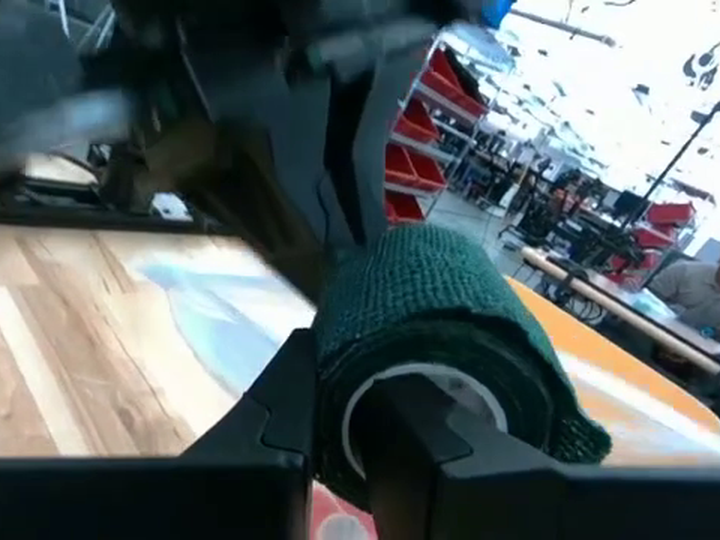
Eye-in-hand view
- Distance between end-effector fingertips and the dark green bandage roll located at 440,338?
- 29 mm.
